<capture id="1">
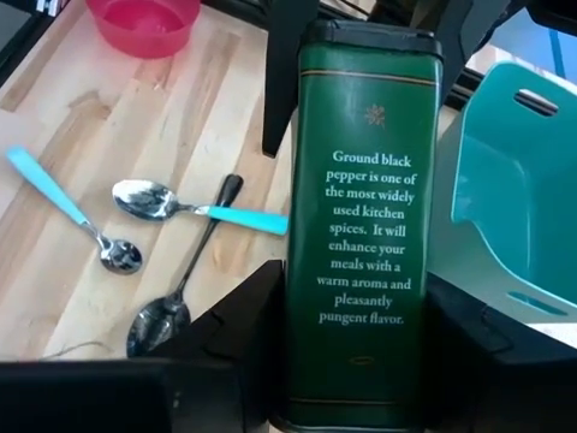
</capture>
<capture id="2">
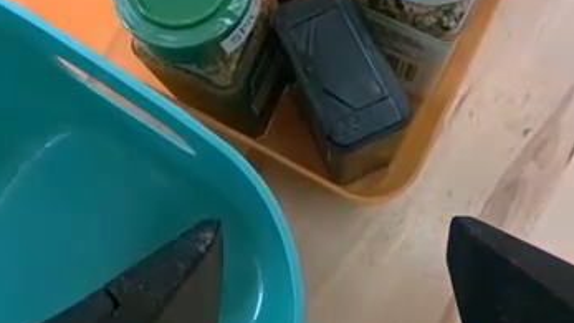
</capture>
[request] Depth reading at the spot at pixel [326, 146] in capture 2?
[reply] 7.2 inches
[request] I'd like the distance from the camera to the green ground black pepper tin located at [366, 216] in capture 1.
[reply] 2.9 inches
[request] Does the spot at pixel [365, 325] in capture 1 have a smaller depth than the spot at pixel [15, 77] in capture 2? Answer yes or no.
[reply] yes
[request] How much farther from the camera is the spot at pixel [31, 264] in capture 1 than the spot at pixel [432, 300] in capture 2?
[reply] 3.3 inches
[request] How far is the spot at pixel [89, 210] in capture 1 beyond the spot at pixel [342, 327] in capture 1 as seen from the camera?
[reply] 11.1 inches
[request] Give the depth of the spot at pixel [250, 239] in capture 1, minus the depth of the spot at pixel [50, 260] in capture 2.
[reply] 5.1 inches
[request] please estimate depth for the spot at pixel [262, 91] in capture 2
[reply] 8.3 inches
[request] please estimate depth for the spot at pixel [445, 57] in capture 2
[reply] 7.9 inches
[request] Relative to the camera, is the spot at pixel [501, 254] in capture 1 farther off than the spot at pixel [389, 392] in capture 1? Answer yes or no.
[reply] yes
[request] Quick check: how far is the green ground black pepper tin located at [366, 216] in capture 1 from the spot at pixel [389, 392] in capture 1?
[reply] 1.3 inches
